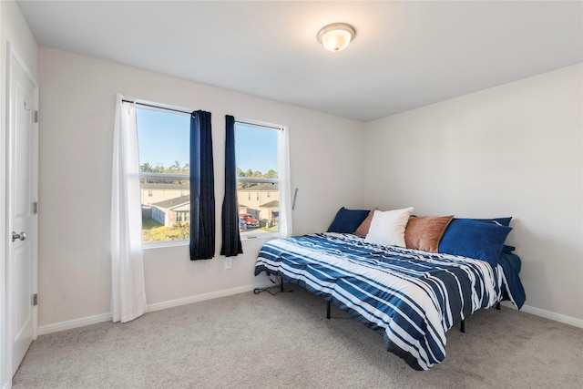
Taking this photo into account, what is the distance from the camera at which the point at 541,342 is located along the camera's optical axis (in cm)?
211

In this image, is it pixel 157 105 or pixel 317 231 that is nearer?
pixel 157 105

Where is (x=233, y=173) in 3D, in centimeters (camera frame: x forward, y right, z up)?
(304, -66, 24)

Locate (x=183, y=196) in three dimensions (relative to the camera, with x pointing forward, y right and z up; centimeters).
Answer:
(290, -118, -2)

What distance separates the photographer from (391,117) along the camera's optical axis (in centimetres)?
398

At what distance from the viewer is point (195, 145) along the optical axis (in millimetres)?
2832

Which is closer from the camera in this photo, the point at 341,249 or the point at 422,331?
the point at 422,331

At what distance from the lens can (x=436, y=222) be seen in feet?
9.33

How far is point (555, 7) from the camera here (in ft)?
5.55

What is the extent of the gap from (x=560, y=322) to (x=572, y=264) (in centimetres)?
55

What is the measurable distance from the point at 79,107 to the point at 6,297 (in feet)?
5.17

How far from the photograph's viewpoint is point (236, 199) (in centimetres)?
306

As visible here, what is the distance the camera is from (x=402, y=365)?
5.92 ft

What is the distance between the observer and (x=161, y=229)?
2787 mm

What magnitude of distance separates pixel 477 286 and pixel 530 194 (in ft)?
4.26

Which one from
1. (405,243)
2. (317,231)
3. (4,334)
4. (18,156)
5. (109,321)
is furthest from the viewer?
(317,231)

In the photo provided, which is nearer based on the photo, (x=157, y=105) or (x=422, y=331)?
(x=422, y=331)

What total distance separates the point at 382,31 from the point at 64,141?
272 centimetres

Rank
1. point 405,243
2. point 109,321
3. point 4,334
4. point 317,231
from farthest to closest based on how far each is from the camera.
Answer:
point 317,231
point 405,243
point 109,321
point 4,334

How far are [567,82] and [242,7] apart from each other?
2952 mm

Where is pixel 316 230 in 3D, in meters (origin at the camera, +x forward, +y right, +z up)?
(3.84, 0.36, -0.53)

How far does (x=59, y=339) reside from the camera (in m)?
2.11

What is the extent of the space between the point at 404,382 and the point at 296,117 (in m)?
3.03
